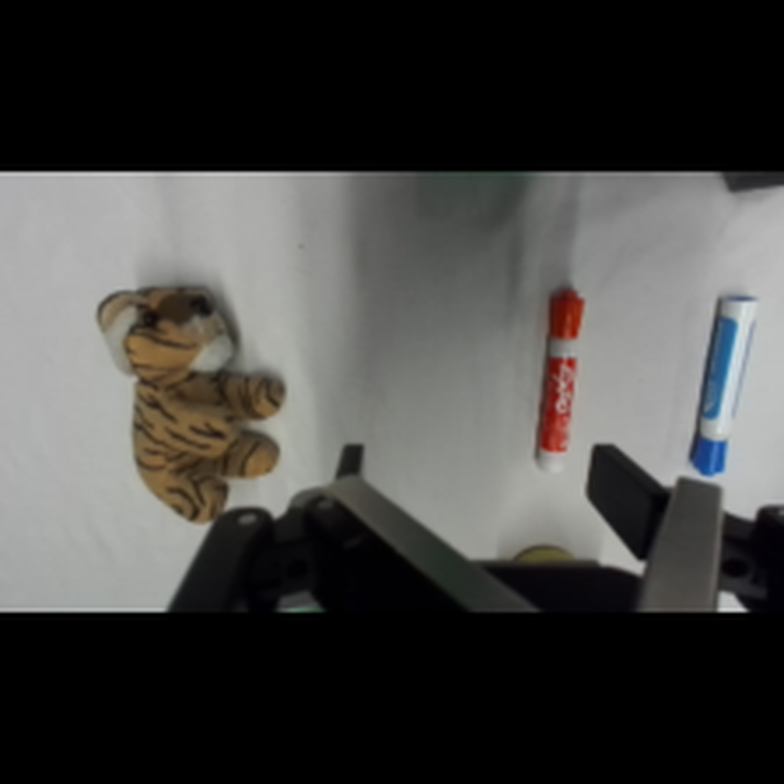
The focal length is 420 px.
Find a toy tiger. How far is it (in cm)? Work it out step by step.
Pixel: (190, 435)
Edge pixels: (172, 287), (226, 490)
Size in pixels = sqrt((226 - 172)^2 + (490 - 287)^2) = 210 px
Real size: about 12.3 cm
Distance from the camera = focal length * real size / size in pixels = 420 * 12.3 / 210 = 24.6 cm
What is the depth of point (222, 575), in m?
0.08
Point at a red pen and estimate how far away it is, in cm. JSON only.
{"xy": [568, 309], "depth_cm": 27.2}
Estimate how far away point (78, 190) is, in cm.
25.5
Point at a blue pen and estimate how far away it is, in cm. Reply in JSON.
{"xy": [736, 320], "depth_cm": 27.7}
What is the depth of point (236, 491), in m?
0.32
